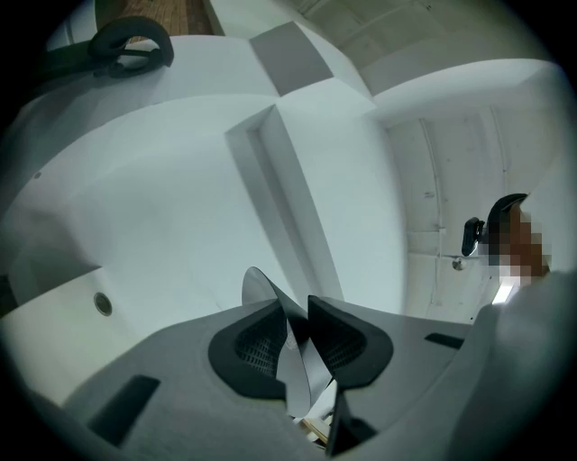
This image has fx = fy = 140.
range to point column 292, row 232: 60.3 centimeters.
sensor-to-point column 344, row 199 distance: 54.9 centimeters.
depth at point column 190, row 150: 36.1 centimeters.
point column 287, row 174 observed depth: 49.9 centimeters.
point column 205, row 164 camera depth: 39.4 centimeters.
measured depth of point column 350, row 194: 57.1 centimeters.
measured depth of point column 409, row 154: 95.3 centimeters.
